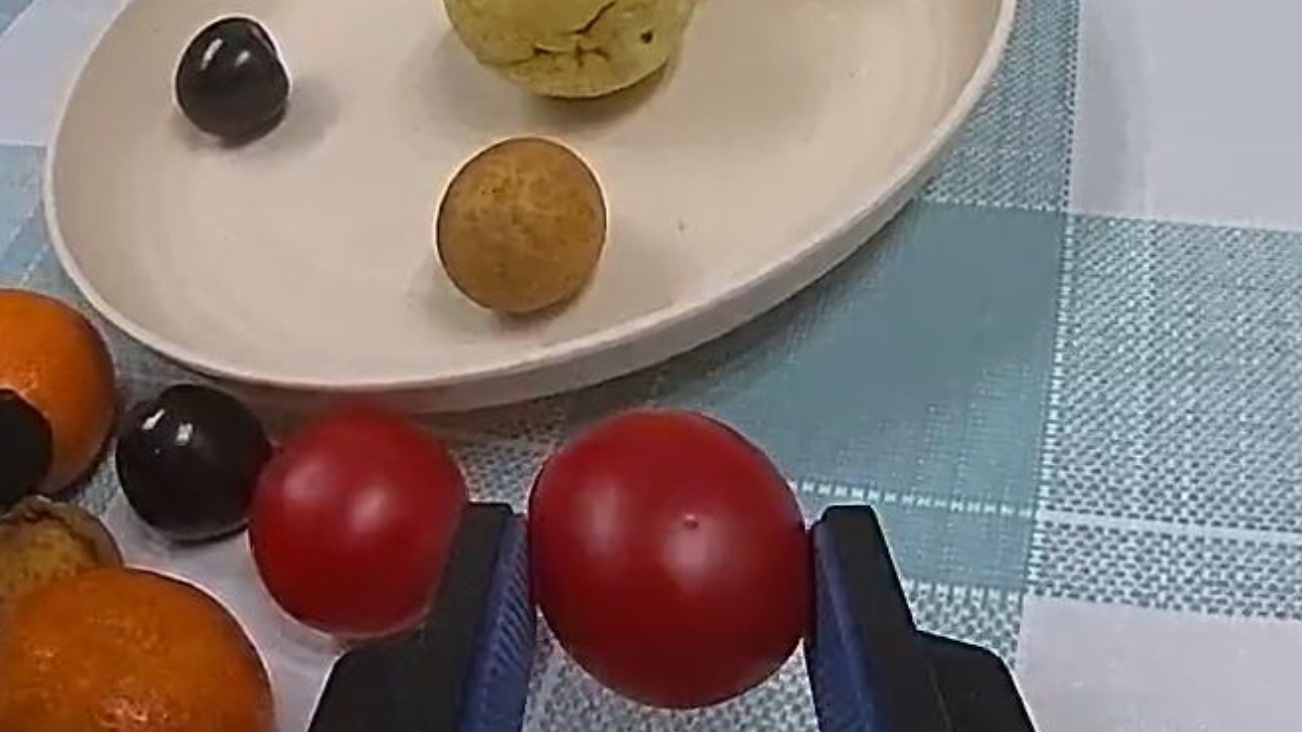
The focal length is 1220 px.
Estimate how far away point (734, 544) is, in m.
0.114
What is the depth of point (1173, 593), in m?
0.150
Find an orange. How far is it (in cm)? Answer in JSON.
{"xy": [12, 378], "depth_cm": 18.3}
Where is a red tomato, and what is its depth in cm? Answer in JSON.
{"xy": [672, 557], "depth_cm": 11.3}
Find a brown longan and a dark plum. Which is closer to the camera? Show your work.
Brown longan: pixel (523, 223), depth ≈ 18.7 cm
Dark plum: pixel (231, 74), depth ≈ 24.3 cm
Compare the depths: 18.7 < 24.3
Closer: brown longan
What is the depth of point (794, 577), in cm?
11.5
